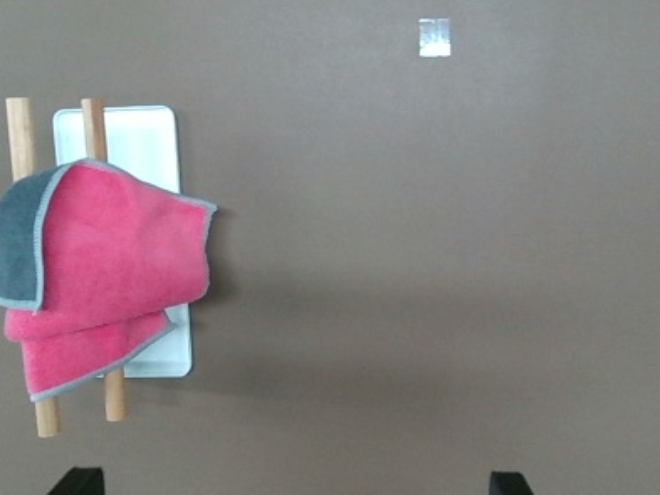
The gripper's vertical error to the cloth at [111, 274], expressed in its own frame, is 1.1 cm up.
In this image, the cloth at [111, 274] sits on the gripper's left.
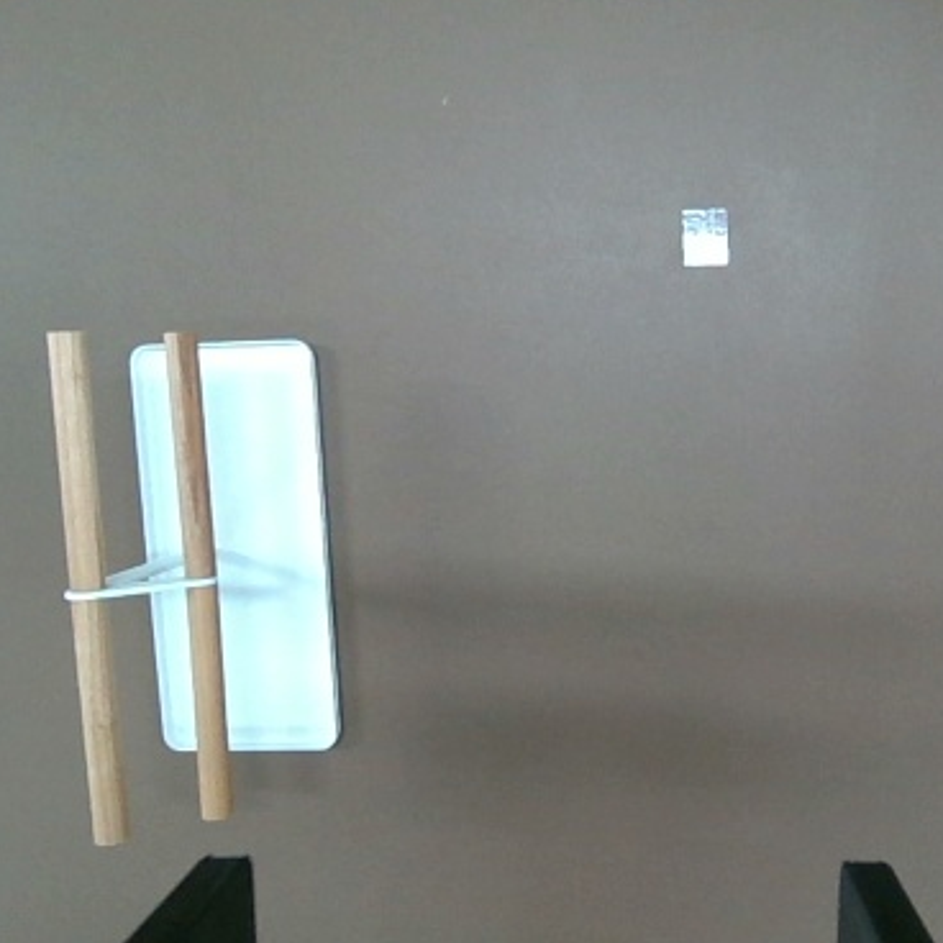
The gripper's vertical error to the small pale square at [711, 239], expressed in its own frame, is 17.4 cm up.
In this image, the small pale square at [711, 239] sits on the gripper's right.
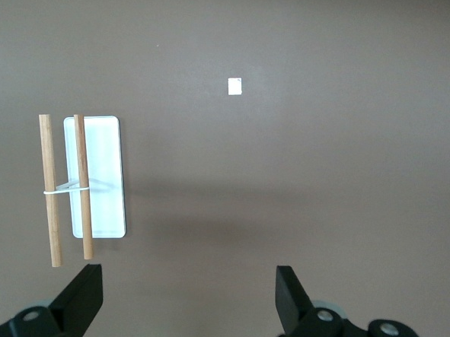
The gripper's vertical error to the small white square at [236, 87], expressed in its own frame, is 16.2 cm up.
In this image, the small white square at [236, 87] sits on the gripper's right.
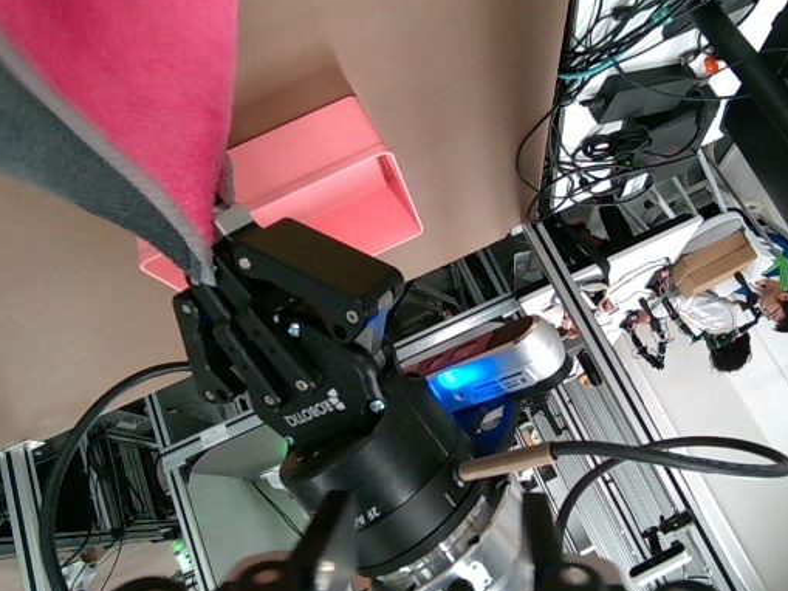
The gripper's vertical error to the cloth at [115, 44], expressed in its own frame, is 14.6 cm up.
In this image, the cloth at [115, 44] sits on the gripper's left.
